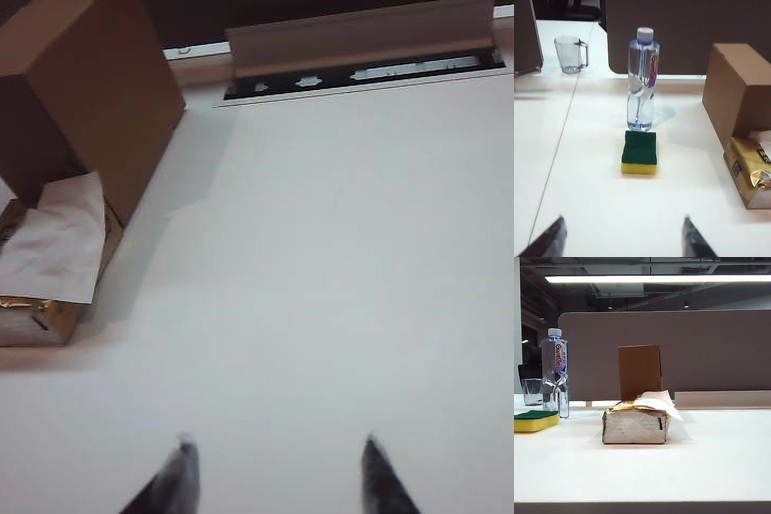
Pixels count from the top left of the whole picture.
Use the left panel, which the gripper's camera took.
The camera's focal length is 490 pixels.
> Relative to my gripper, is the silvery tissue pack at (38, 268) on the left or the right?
Easy: left.
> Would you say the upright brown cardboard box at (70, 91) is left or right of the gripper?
Left, that's it.
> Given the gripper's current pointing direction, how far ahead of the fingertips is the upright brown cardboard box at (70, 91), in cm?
That'd be 38.4 centimeters.
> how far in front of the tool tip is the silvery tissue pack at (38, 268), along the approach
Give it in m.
0.275 meters from the fingertips.
